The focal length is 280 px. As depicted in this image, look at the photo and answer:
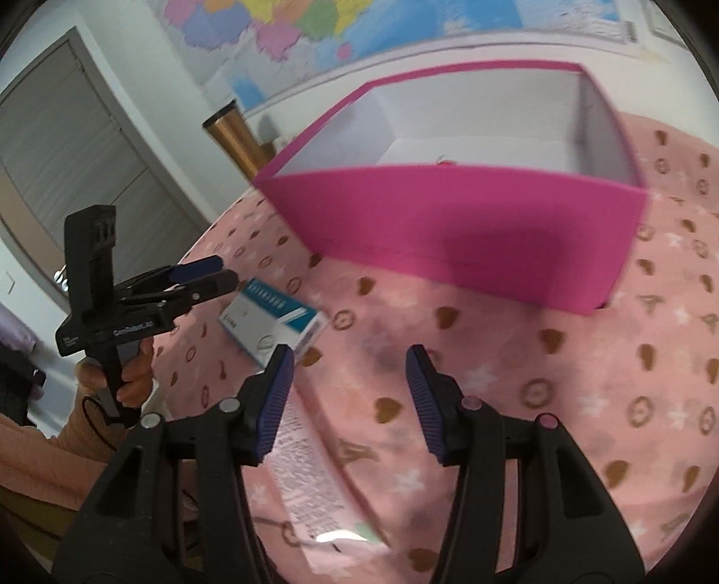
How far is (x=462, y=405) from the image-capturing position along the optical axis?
0.241 ft

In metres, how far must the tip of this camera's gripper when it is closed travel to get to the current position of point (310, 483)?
0.084

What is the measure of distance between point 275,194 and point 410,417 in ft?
0.686

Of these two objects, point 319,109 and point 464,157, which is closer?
point 464,157

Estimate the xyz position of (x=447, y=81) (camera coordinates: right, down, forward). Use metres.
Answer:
(0.122, -0.247, 0.258)

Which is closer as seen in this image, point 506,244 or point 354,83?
point 506,244

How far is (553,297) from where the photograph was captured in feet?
0.466

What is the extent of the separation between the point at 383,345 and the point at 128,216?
1.493 metres

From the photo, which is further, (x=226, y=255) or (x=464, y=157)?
(x=226, y=255)

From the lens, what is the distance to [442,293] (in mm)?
202

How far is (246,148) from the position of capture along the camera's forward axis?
0.485m

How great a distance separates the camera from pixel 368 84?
317 millimetres

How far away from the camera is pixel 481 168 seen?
107 mm

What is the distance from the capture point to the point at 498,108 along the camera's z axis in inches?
9.89

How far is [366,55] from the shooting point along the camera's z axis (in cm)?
31.2

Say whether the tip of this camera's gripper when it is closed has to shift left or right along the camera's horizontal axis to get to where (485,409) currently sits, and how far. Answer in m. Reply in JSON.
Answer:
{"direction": "right", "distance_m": 0.040}

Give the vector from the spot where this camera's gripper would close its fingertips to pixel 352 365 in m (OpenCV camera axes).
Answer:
(0.001, 0.024, 0.066)

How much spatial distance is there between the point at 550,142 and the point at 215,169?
1102 millimetres

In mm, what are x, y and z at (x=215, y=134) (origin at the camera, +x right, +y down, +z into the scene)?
(-263, -292, 442)

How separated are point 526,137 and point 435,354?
29.4 cm

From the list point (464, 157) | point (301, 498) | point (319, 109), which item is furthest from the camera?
point (319, 109)

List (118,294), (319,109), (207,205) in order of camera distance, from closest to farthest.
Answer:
1. (118,294)
2. (319,109)
3. (207,205)

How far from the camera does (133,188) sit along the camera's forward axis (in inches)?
40.87

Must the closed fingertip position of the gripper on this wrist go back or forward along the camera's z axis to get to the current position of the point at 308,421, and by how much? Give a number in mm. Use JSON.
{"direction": "forward", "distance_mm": 34}

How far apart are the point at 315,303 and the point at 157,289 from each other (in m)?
0.161

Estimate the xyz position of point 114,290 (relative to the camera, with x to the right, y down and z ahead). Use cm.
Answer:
(-22.6, 0.8, 19.6)

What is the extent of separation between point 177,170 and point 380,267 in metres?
1.445
